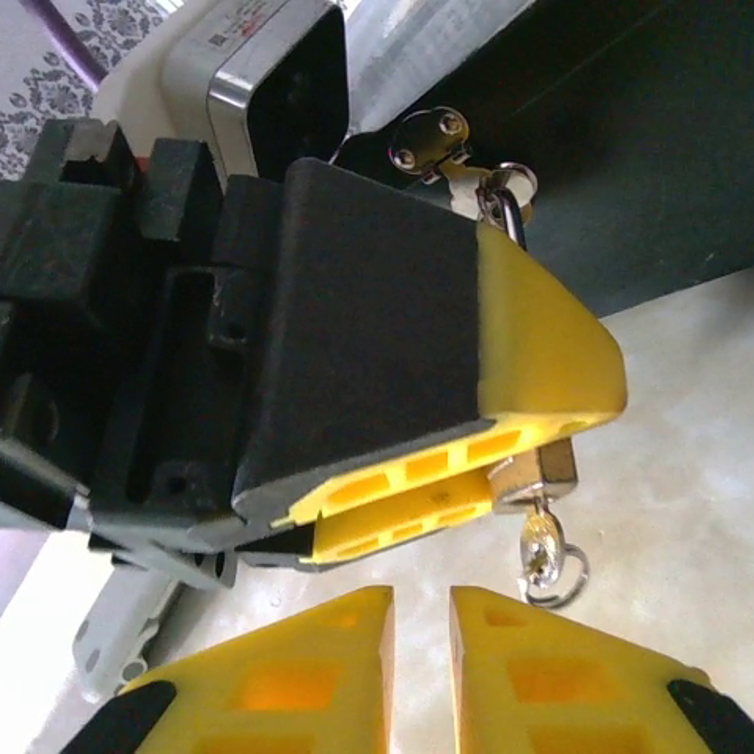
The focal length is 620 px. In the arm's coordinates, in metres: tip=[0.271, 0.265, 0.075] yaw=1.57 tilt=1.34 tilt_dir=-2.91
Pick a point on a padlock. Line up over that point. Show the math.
Padlock: at (553, 465)
Spot straight below the gripper: (647, 715)
Offset right in the image ≈ 0.018 m (measured parallel to the ground, though from here the point appears left of the landing spot)
Offset up in the image ≈ 0.027 m
Image right, in the arm's axes = (cos(yaw), sin(yaw)) = (cos(1.57), sin(1.57)) = (0.001, 1.000)
Image up, in the arm's axes = (-sin(yaw), cos(yaw)) = (-1.000, 0.001)
Move = offset right × image right + offset up × image up = 0.018 × (0.001, 1.000) + 0.027 × (-1.000, 0.001) = (-0.027, 0.018) m
Target = tip + move = (0.271, 0.265) + (-0.027, 0.018) = (0.244, 0.283) m
Distance to move = √((-0.027)² + 0.018²) = 0.032 m
Already lined up (within 0.02 m)? 0.032 ≥ 0.02, so no
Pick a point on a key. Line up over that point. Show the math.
Key: at (544, 542)
Spot straight below the gripper: (647, 715)
Offset right in the image ≈ 0.007 m (measured parallel to the ground, though from here the point appears left of the landing spot)
Offset up in the image ≈ 0.020 m
Image right, in the arm's axes = (cos(yaw), sin(yaw)) = (cos(1.57), sin(1.57)) = (0.001, 1.000)
Image up, in the arm's axes = (-sin(yaw), cos(yaw)) = (-1.000, 0.001)
Move = offset right × image right + offset up × image up = 0.007 × (0.001, 1.000) + 0.020 × (-1.000, 0.001) = (-0.020, 0.007) m
Target = tip + move = (0.271, 0.265) + (-0.020, 0.007) = (0.251, 0.272) m
Distance to move = √((-0.020)² + 0.007²) = 0.021 m
Already lined up (within 0.02 m)? 0.021 ≥ 0.02, so no
